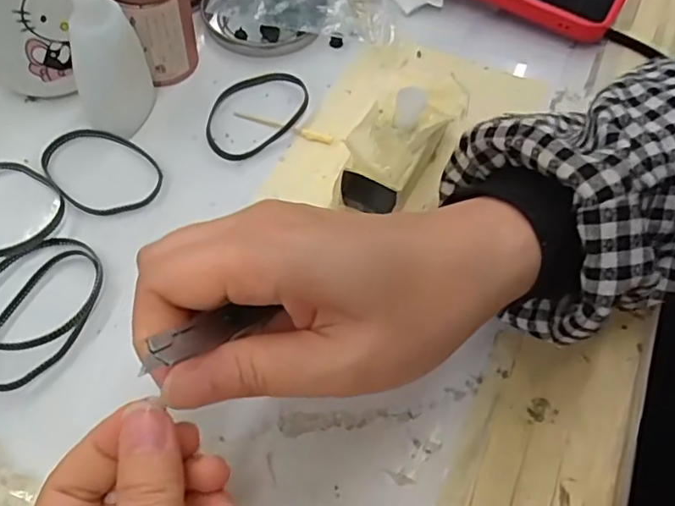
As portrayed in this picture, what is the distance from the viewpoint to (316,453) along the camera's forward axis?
0.752 ft

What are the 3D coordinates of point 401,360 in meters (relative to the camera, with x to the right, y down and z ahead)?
(0.019, 0.034, 0.179)

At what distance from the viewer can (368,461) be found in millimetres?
231

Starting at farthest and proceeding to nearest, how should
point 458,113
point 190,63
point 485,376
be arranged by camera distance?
point 190,63
point 458,113
point 485,376

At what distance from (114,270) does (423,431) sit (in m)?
0.161

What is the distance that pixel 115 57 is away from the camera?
0.923ft

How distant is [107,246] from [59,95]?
108mm

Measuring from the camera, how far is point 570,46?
37.7 cm

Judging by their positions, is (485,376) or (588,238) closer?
(588,238)

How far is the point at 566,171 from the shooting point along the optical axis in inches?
7.72

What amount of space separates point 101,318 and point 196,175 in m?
0.092

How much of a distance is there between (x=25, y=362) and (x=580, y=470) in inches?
9.20

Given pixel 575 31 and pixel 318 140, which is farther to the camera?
pixel 575 31

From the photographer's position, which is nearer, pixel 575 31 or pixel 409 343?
pixel 409 343

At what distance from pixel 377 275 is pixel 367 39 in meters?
0.230

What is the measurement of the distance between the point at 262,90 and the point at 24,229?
156 millimetres

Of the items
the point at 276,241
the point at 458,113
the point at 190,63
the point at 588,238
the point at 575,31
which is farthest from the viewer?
the point at 575,31

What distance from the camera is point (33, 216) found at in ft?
0.909

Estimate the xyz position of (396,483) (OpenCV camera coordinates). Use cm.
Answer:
(2.3, 9.2, 22.8)

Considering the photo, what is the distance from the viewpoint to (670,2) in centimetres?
39.6

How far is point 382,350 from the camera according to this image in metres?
0.175

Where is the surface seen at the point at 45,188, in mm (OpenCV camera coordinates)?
(-152, -34, 284)

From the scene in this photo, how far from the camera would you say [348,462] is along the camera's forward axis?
230mm
